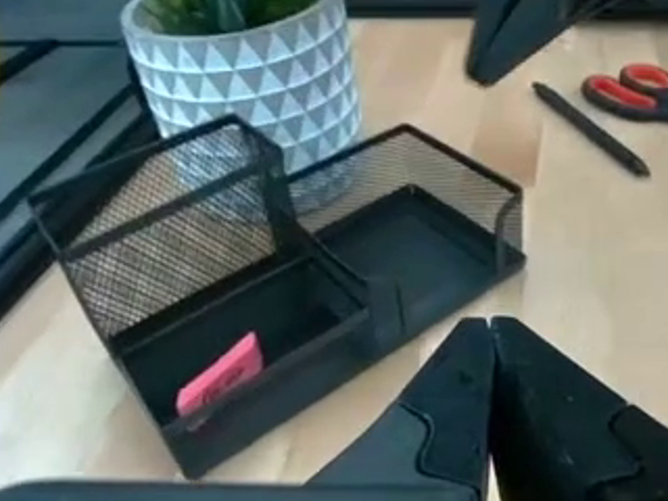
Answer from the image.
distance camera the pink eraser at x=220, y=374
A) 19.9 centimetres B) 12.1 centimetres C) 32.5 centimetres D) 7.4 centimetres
C
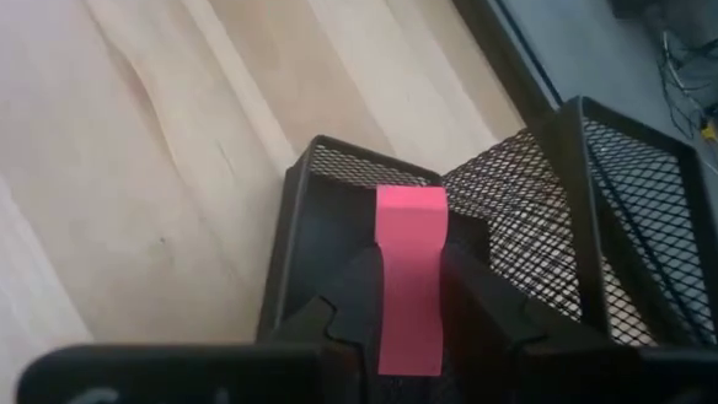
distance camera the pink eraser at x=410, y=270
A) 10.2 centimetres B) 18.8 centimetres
A
